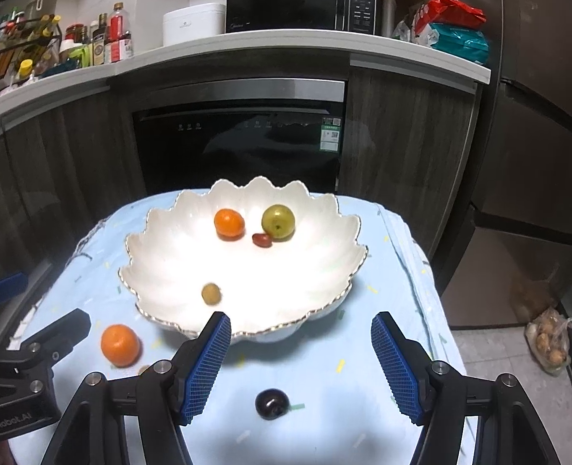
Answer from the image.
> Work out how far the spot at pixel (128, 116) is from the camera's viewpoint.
Maybe 60.2cm.
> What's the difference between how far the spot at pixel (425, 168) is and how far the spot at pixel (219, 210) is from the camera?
It's 20.2cm deeper.
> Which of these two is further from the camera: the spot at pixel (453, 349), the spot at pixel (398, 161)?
The spot at pixel (398, 161) is further.
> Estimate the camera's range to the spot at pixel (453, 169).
Looks like 55.2cm.
